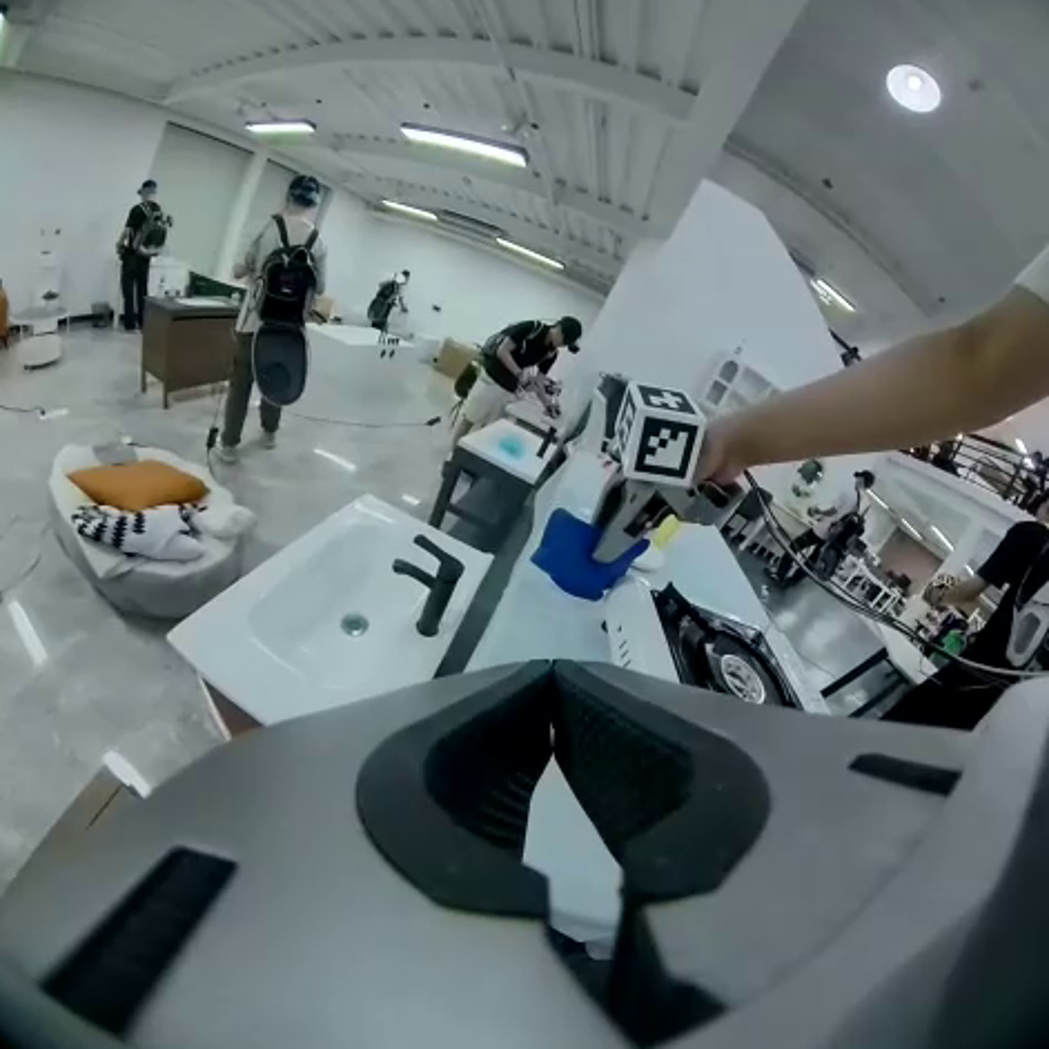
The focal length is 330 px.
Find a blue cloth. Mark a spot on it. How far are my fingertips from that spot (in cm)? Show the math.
Where the fingertips would meet: at (570, 653), depth ≈ 11.0 cm
Blue cloth: at (564, 551), depth ≈ 40.6 cm
Forward = object depth − fingertip depth = 40.6 − 11.0 = 29.6 cm
Right of the fingertips ≈ 1.3 cm
Down from the fingertips ≈ 1.0 cm
Distance = √(forward² + right² + down²) = √(29.6² + 1.3² + 1.0²) = 29.6 cm
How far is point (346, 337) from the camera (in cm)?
315.1
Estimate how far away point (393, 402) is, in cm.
377.8
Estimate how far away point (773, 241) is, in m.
2.861
